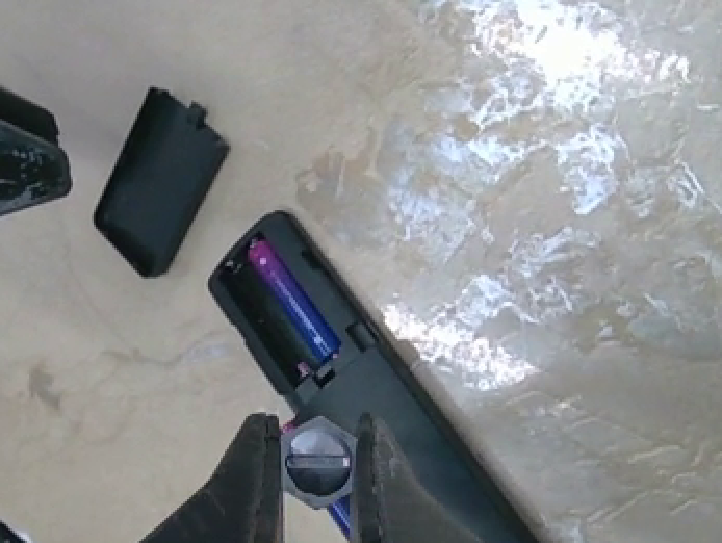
Question: The spot at x=115, y=48 closer than 20 centimetres to the lens? Return a boolean.
Answer: false

Question: The spot at x=454, y=539 and the spot at x=452, y=342: distance?
Answer: 14.0 centimetres

Question: Judging by depth only, is the spot at x=452, y=342 nearer to the viewer than the spot at x=32, y=279? Return a boolean.
Answer: true

Question: The spot at x=560, y=296 vs the spot at x=454, y=539, which is nearer the lens?
Answer: the spot at x=454, y=539

